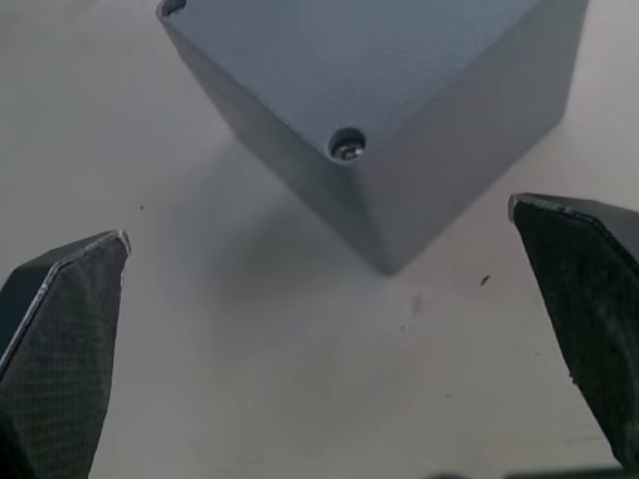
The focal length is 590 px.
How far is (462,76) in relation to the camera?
0.381ft

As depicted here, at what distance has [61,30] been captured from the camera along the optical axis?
24.6cm

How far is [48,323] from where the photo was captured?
0.234ft

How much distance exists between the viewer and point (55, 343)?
73mm

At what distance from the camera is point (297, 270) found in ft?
0.552

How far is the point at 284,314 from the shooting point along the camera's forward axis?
16.3cm

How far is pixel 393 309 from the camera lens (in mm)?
157

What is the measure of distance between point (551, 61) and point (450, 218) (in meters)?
0.046

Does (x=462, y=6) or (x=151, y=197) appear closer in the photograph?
(x=462, y=6)

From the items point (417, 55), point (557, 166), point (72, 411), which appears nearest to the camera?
point (72, 411)

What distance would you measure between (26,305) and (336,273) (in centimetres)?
10.3

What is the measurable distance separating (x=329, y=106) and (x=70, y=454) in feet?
0.255

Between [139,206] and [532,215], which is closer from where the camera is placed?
[532,215]

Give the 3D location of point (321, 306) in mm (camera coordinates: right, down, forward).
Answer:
(0, 18, 162)

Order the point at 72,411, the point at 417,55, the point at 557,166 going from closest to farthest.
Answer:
the point at 72,411 < the point at 417,55 < the point at 557,166

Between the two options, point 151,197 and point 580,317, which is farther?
point 151,197

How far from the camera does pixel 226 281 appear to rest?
17.1 cm

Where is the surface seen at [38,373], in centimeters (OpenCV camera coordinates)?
(-3.3, 1.6, 6.8)

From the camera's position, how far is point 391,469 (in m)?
0.139

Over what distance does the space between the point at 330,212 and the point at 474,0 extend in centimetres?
6.1

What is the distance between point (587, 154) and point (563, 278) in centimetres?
8.9

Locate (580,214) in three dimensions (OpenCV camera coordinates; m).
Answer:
(0.036, -0.004, 0.084)

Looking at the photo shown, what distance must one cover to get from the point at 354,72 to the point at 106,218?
0.110 m
